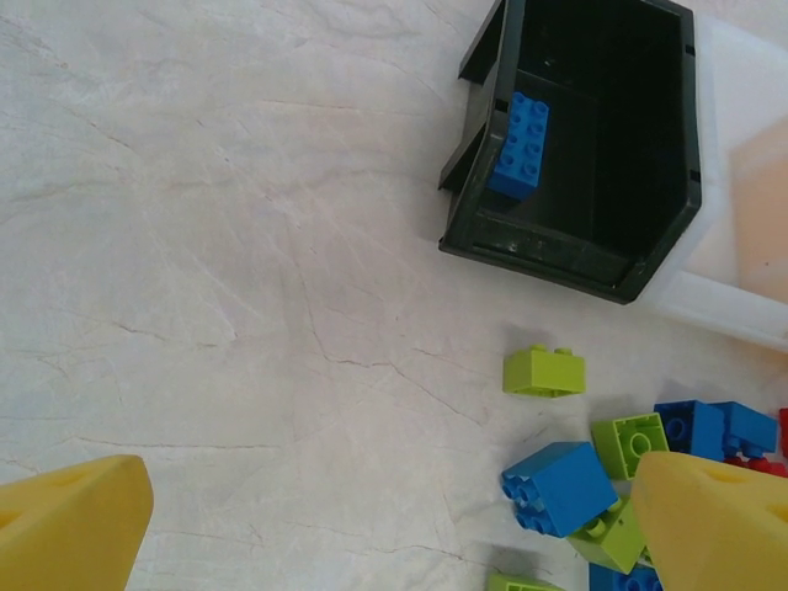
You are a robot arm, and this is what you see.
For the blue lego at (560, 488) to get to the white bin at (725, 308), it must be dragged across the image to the right.
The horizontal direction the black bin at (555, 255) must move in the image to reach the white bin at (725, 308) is right.
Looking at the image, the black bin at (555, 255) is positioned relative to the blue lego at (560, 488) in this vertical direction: up.
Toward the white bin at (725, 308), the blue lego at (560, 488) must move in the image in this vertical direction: up.
